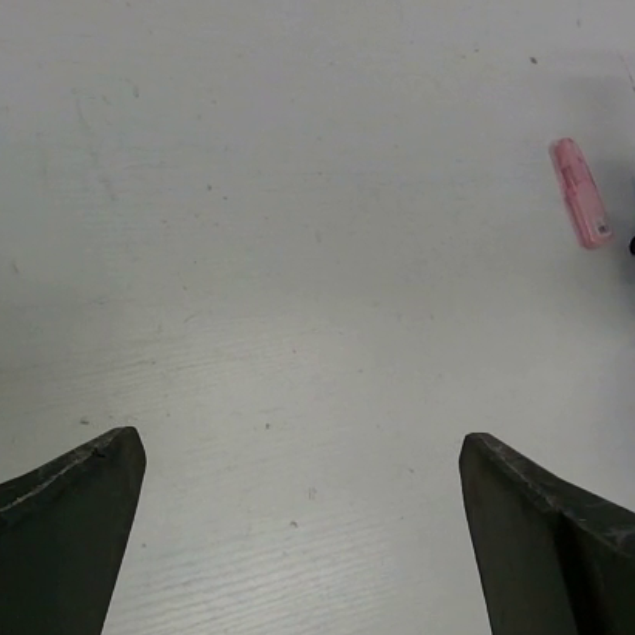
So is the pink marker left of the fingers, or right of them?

right

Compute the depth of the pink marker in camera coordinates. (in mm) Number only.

450

